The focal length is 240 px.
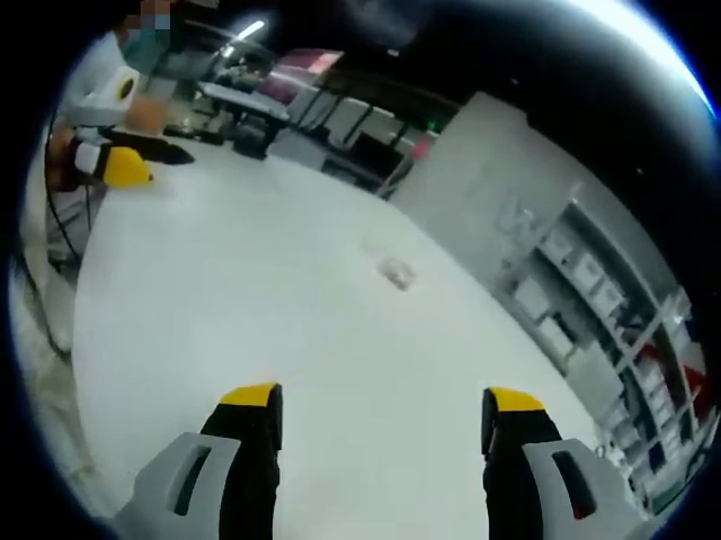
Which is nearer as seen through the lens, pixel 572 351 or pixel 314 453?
pixel 314 453

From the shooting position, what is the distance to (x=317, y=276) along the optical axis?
11.19 inches

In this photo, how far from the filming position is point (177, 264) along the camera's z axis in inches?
6.10

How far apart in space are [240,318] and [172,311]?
58 millimetres

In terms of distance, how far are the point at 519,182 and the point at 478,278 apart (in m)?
1.306

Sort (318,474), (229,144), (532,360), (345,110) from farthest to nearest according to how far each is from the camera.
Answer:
1. (345,110)
2. (532,360)
3. (229,144)
4. (318,474)

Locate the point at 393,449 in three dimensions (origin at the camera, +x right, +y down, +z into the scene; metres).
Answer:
(0.015, 0.135, 0.154)

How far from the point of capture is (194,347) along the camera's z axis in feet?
0.400

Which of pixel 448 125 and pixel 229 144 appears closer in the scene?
pixel 229 144

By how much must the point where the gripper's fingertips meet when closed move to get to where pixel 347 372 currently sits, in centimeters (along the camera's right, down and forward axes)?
(-3.5, 2.7, 6.8)

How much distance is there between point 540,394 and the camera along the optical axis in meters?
0.452

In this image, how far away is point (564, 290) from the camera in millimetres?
2082

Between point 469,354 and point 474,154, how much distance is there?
290.7cm

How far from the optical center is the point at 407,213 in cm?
296.0

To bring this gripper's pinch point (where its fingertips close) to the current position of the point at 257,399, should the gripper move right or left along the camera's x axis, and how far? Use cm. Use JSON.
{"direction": "left", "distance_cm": 5.8}

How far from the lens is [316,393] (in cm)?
16.0

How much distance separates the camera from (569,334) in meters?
2.043

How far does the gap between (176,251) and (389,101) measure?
427.1cm

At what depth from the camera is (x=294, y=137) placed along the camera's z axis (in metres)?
2.166

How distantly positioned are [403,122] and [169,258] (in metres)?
3.953

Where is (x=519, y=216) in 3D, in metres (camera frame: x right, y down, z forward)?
(1.707, -0.734, 2.379)

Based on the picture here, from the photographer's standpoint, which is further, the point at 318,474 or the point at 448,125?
the point at 448,125

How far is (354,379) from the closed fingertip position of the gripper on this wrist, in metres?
0.080

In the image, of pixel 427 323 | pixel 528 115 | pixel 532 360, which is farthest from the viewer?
pixel 528 115

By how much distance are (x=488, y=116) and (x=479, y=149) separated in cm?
55.2

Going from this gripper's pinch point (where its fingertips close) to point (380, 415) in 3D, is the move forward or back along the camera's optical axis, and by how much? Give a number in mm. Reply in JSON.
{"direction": "forward", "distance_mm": 50}

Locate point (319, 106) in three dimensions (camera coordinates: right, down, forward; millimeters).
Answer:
(-1092, -3411, 3731)
